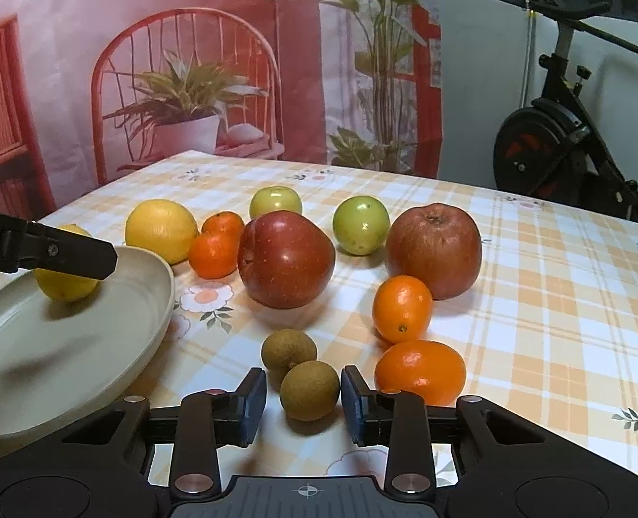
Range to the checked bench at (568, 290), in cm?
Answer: 23.9
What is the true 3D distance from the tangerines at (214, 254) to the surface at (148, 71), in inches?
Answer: 22.9
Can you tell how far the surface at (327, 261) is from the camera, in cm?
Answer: 22.5
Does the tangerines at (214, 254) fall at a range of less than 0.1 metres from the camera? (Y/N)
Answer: N
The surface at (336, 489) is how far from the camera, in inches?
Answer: 2.1
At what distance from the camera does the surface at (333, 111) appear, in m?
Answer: 0.855
